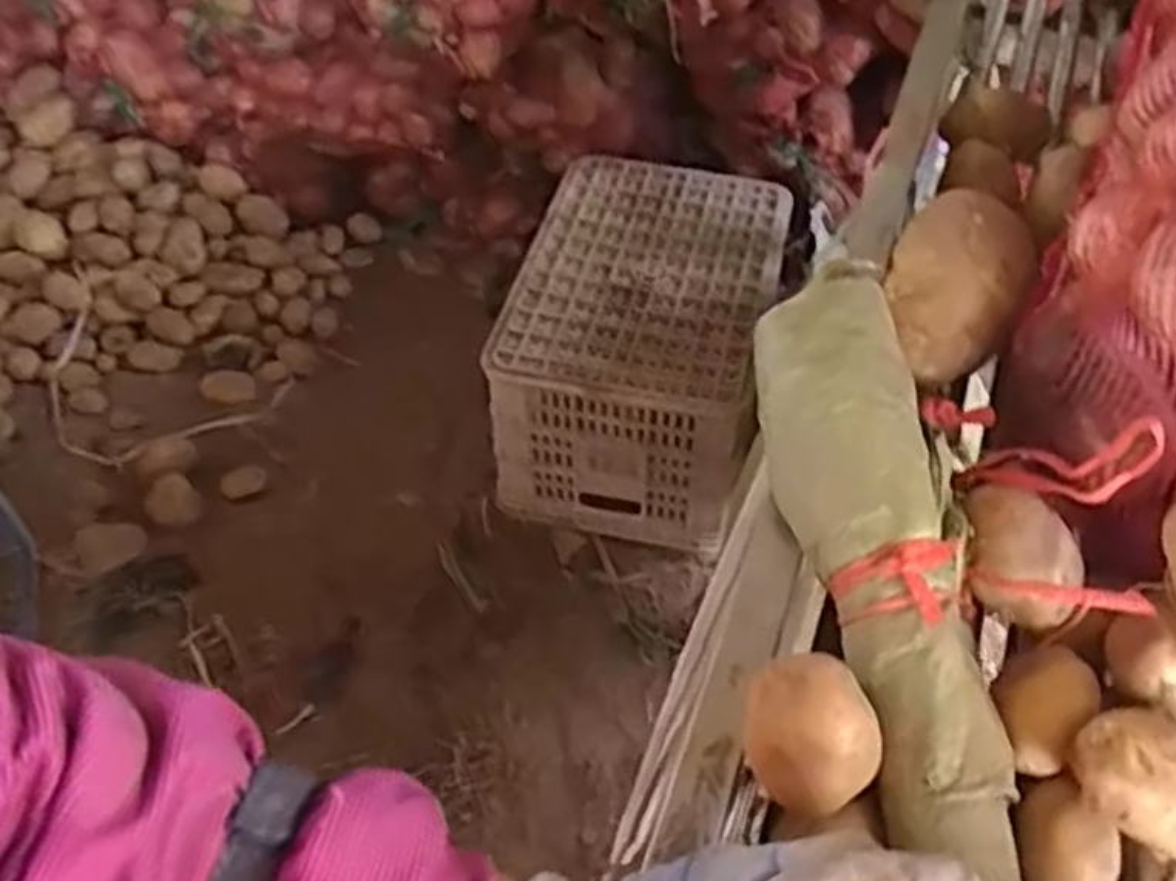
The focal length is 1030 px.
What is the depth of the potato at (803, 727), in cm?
40.7
